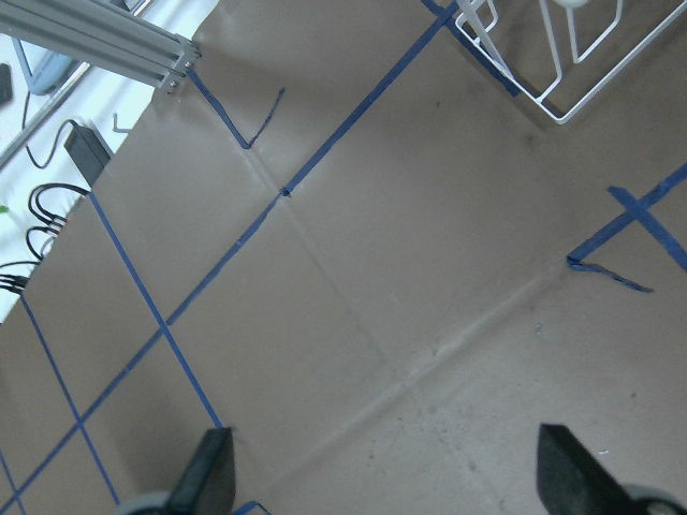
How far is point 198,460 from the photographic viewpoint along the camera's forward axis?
125 millimetres

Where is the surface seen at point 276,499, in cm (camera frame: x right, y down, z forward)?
(-7.8, 27.2, 56.1)

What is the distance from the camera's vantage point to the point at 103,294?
0.70m

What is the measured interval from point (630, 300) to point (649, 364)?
0.05m

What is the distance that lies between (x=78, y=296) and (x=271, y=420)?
0.37 m

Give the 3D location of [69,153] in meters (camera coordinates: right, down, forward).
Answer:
(-0.454, -0.170, 0.818)

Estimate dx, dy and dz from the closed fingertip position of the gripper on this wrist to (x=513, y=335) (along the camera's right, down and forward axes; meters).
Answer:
(0.133, 0.010, 0.272)

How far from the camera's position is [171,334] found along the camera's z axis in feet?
2.10

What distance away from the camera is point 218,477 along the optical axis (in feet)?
0.42

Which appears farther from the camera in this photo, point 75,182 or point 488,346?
point 75,182

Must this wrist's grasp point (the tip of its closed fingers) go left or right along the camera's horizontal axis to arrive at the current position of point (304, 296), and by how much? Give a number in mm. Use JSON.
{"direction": "left", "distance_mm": 56}

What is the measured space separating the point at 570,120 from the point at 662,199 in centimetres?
9.3

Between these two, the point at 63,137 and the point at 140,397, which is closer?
the point at 140,397

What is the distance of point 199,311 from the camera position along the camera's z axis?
0.61 m

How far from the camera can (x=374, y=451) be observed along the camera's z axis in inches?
19.67

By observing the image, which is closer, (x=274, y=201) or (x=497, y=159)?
(x=497, y=159)

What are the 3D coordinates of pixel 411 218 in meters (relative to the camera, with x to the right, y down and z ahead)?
(0.063, -0.037, 0.477)

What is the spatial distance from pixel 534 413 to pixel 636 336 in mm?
104

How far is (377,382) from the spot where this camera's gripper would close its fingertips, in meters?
0.34

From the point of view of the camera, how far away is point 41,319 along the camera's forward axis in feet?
2.57

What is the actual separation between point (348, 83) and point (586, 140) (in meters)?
0.23

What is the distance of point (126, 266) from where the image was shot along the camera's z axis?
681mm

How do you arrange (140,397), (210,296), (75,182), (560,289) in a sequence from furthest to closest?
(75,182)
(140,397)
(210,296)
(560,289)

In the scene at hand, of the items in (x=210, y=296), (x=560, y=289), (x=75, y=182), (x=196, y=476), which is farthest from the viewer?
(x=75, y=182)

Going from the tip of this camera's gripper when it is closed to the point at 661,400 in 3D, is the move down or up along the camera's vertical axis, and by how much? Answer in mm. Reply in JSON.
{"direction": "down", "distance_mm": 52}

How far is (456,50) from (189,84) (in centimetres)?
33.3

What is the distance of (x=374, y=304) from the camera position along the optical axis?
0.50m
